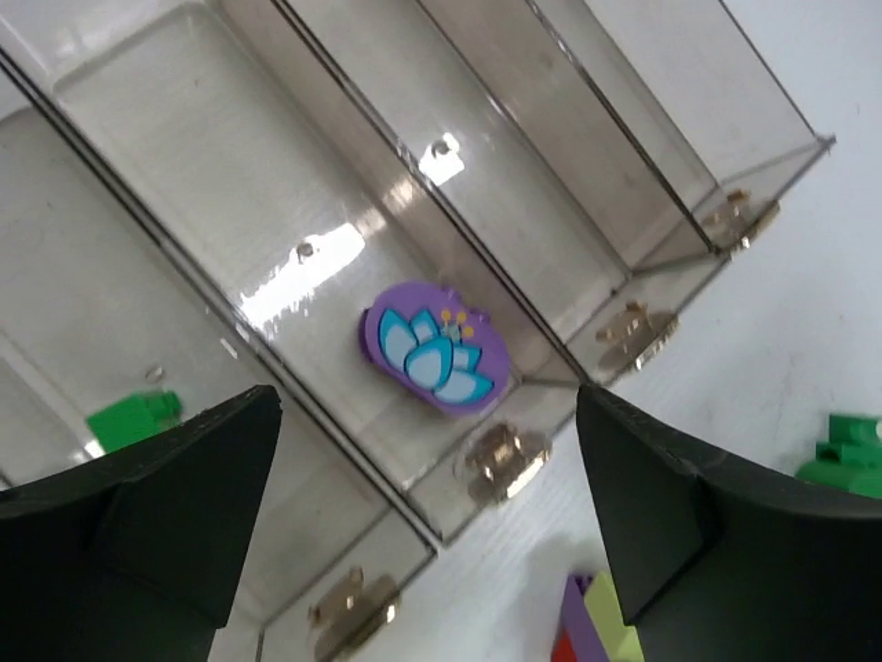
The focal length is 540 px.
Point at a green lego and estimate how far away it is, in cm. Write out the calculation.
Position in the image: (145, 414)
Edges: (95, 435), (179, 399)
Apparent span = sqrt((179 - 95)^2 + (435 - 399)^2) = 91 px
Actual span: about 3.3 cm
Depth = focal length * actual span / apparent span = 540 * 3.3 / 91 = 19.6 cm
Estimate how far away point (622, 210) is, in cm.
24.8
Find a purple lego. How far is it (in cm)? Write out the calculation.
Position in the image: (438, 345)
Edges: (376, 300), (503, 392)
Apparent span = sqrt((503 - 376)^2 + (392 - 300)^2) = 157 px
Actual span: about 6.4 cm
Depth = focal length * actual span / apparent span = 540 * 6.4 / 157 = 22.0 cm
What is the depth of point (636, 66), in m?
0.283
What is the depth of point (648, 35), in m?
0.269
